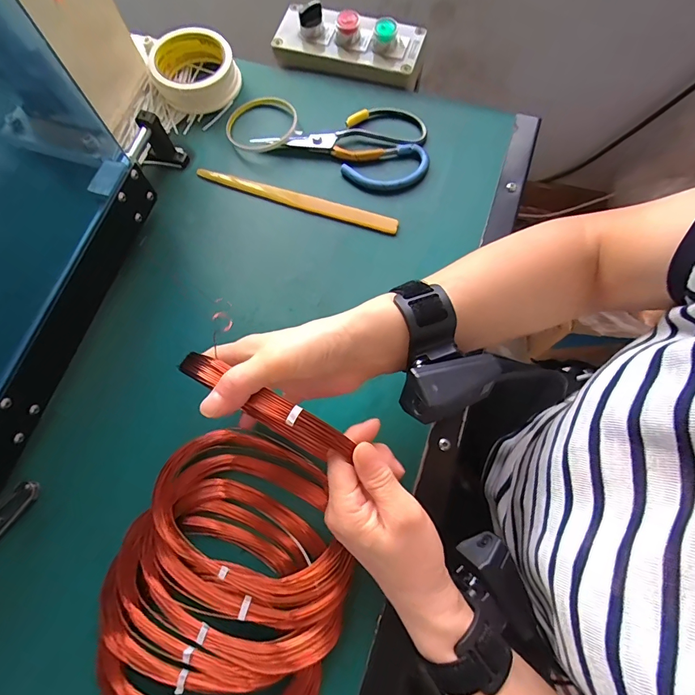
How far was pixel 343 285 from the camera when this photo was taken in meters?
0.403

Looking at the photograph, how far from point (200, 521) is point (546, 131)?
148.0cm

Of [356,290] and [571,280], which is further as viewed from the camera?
[356,290]

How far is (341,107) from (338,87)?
21mm

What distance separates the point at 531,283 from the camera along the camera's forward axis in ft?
0.920

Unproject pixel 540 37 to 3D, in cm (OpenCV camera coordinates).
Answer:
(43.1, -69.0, 91.5)

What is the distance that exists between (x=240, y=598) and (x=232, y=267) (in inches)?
12.16

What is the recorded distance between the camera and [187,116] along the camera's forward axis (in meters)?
0.476

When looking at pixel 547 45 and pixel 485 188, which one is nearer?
pixel 485 188

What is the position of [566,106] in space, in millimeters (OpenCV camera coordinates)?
(617, -677, 1148)

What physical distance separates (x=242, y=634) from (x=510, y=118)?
564mm

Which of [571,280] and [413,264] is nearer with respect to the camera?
[571,280]

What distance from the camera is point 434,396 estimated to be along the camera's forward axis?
24.7cm

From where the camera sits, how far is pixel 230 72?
1.565 feet

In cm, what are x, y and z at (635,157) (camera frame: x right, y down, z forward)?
(76.1, -50.0, 107.3)

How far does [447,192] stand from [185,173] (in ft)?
0.958

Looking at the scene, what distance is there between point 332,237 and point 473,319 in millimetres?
195

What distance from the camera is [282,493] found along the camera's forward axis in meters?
0.337

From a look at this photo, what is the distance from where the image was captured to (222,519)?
329 mm

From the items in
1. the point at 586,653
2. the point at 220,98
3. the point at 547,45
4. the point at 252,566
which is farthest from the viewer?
the point at 547,45

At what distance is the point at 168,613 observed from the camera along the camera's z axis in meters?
0.291

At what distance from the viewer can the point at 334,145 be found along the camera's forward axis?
1.462 feet

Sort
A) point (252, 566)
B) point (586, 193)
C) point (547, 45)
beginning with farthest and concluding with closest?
point (586, 193), point (547, 45), point (252, 566)
